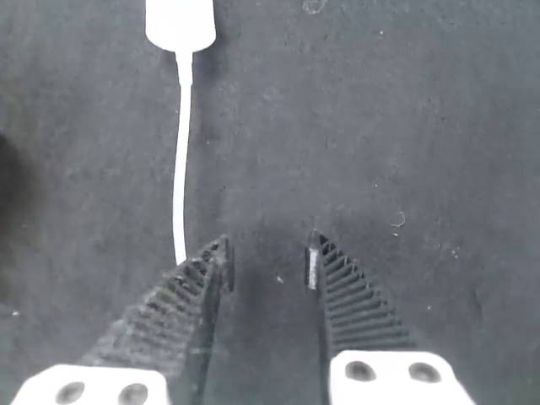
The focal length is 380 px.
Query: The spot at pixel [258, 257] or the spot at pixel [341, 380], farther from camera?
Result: the spot at pixel [258, 257]
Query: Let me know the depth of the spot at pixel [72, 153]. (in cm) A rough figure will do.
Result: 14 centimetres
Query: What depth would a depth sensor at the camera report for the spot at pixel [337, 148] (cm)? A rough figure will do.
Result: 15 centimetres
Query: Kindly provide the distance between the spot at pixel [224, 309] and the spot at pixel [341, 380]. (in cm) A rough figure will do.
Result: 8 centimetres
